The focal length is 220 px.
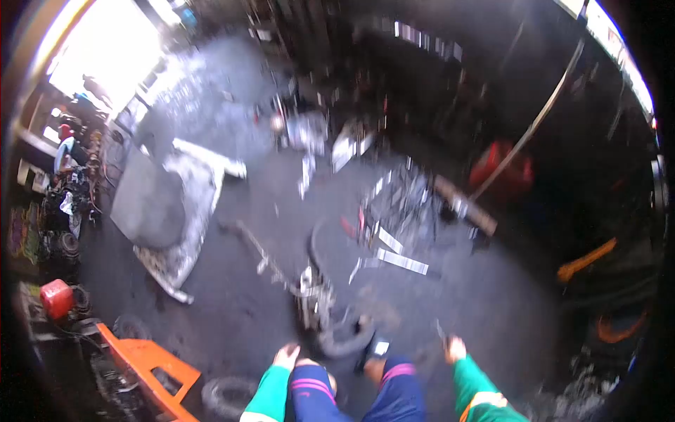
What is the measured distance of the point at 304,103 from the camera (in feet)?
4.709

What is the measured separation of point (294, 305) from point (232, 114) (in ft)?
5.049

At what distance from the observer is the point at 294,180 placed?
4.461ft

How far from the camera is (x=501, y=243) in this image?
108.7 cm

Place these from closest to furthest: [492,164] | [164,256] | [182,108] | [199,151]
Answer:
[492,164] → [164,256] → [199,151] → [182,108]

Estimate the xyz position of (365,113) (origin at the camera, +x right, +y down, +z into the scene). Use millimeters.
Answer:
(204, -663, 1359)

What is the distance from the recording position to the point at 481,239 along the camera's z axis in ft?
3.713

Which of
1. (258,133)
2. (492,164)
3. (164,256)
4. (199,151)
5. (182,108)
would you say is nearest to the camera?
(492,164)

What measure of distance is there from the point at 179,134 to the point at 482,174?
8.521ft

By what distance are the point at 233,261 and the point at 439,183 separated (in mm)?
1304

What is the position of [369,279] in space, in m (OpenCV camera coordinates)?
(0.190, 0.381, 1.184)

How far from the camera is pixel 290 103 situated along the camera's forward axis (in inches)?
58.01

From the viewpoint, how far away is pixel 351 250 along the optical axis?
120.2 centimetres

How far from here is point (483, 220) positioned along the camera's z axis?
1.099 meters

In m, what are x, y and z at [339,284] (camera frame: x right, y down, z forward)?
(0.019, 0.399, 1.157)

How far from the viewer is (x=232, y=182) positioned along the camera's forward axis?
51.67 inches

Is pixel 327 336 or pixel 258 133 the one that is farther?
pixel 258 133

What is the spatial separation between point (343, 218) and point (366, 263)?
29.0 cm

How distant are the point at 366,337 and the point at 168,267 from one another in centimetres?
127.7

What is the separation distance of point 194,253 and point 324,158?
1020 mm

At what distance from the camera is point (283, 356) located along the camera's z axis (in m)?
0.573

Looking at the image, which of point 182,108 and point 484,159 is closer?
point 484,159

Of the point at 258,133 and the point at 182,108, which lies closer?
the point at 258,133
